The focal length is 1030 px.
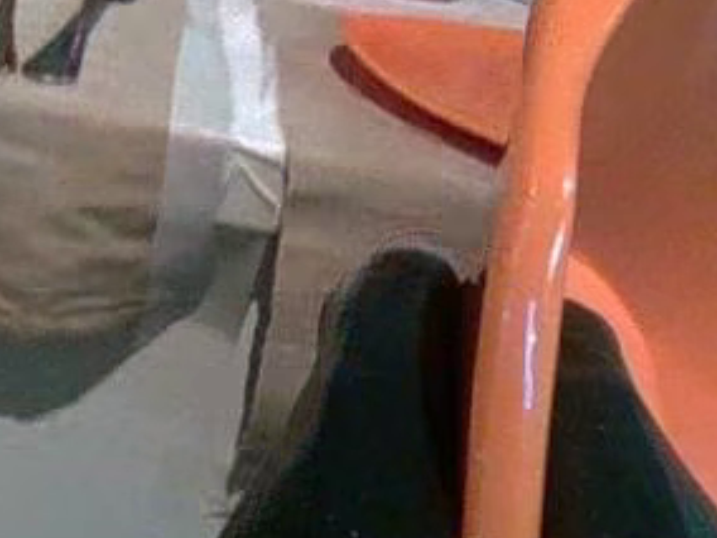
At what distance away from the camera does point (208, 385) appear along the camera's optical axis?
45.2 centimetres

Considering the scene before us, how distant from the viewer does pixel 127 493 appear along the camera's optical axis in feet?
1.57

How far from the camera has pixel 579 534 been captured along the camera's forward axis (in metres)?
0.06

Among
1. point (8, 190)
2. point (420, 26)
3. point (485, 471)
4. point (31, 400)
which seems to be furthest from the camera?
point (420, 26)

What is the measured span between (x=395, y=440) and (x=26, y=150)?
0.33m

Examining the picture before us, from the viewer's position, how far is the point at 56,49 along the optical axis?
406mm

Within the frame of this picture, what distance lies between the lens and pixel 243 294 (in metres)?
0.41

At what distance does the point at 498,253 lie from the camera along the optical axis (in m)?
0.07

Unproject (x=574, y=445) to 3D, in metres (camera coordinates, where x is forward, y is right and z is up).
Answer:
(0.068, 0.014, -0.012)

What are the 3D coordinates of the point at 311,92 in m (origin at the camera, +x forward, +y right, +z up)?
(0.447, -0.020, 0.077)

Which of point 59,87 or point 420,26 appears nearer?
point 59,87

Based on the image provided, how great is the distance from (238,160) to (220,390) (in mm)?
120

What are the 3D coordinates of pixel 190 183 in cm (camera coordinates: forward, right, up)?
(38.2, -6.3, 3.2)

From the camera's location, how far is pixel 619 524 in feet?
0.20

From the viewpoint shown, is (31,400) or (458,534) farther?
(31,400)

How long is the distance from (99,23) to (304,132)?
0.12 m

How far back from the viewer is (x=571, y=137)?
2.85 inches

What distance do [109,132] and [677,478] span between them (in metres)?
0.33

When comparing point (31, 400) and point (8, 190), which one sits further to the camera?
point (31, 400)

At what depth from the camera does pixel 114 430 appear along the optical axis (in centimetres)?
46.0

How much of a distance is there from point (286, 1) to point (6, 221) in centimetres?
25.9

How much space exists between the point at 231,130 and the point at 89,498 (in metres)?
0.20

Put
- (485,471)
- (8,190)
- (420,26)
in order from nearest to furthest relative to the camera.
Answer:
1. (485,471)
2. (8,190)
3. (420,26)
